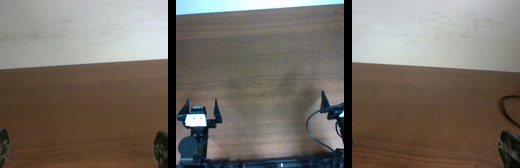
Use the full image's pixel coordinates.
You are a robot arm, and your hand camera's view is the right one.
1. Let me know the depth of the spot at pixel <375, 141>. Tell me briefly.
Roughly 29.3 centimeters from the viewpoint.
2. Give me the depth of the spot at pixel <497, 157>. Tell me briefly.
28.6 centimeters from the camera.
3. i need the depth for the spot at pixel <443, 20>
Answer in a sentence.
It's 54.3 centimeters away.
